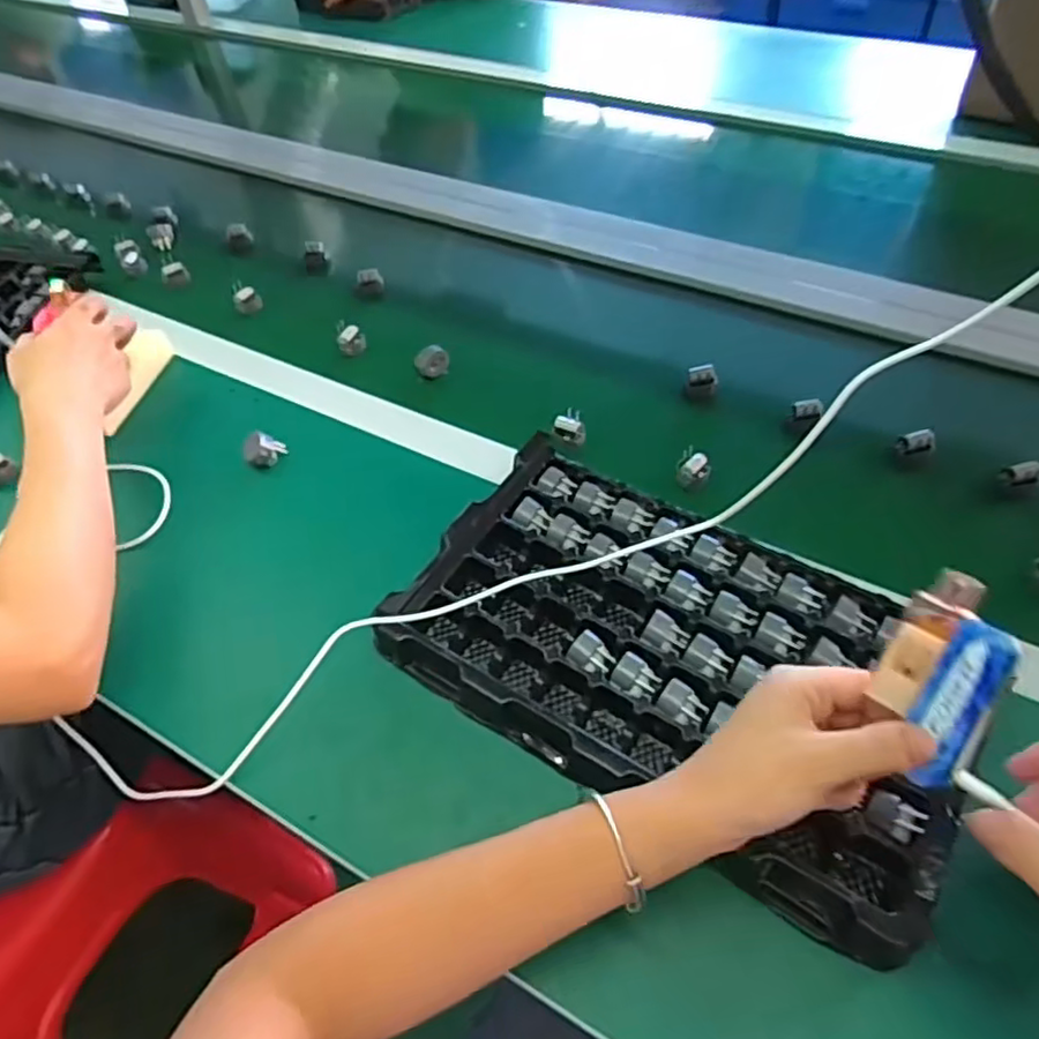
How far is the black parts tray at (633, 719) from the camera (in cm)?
49.8
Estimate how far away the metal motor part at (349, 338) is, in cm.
76.3
